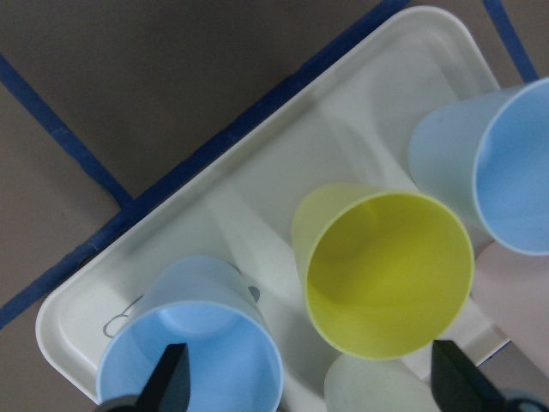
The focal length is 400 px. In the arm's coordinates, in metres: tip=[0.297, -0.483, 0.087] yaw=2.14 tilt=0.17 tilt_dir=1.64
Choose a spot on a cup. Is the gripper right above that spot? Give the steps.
Cup: pixel (479, 150)
Spot straight below the gripper: (276, 272)
Offset right in the image ≈ 0.072 m
Offset up in the image ≈ 0.077 m
Image right, in the arm's axes = (cos(yaw), sin(yaw)) = (cos(2.14), sin(2.14)) = (-0.539, 0.842)
Image up, in the arm's axes = (-sin(yaw), cos(yaw)) = (-0.842, -0.539)
Move = offset right × image right + offset up × image up = 0.072 × (-0.539, 0.842) + 0.077 × (-0.842, -0.539) = (-0.104, 0.019) m
Target = tip + move = (0.297, -0.483) + (-0.104, 0.019) = (0.193, -0.464) m
Length of the move = √((-0.104)² + 0.019²) = 0.106 m
Lined up (within 0.02 m)? 0.106 ≥ 0.02, so no
